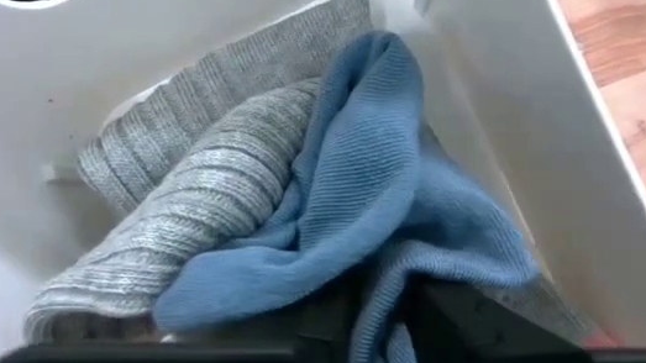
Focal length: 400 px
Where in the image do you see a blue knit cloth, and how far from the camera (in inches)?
(372,208), 3.3 inches
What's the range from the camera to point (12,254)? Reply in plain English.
The distance from the camera to point (12,254) is 4.1 inches.
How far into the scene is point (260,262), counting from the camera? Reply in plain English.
From the lens, point (260,262) is about 3.2 inches away.
